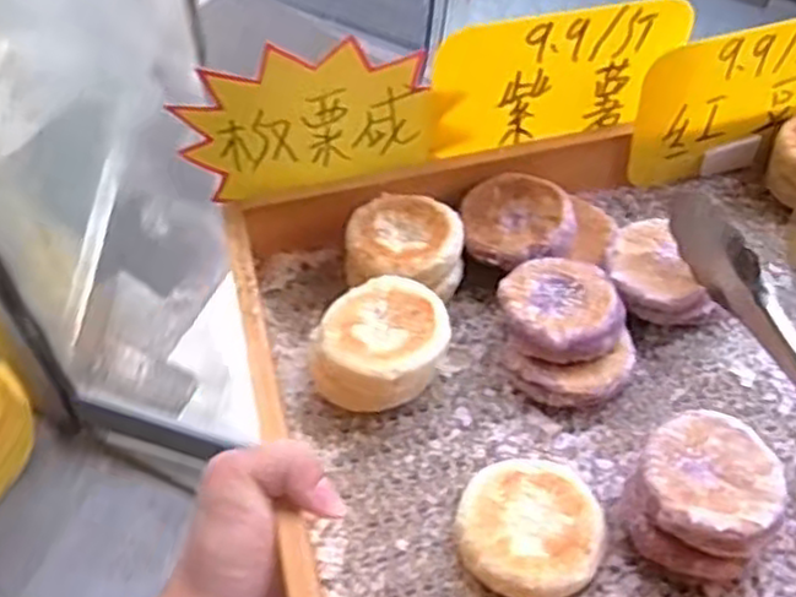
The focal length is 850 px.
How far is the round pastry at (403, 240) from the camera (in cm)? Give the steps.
Edges: (344, 247), (463, 247)
Real size ~ 6.2 cm
Size in the image = 463 - 344 = 119 px
Depth = focal length * real size / size in the image = 850 * 6.2 / 119 = 44.3 cm
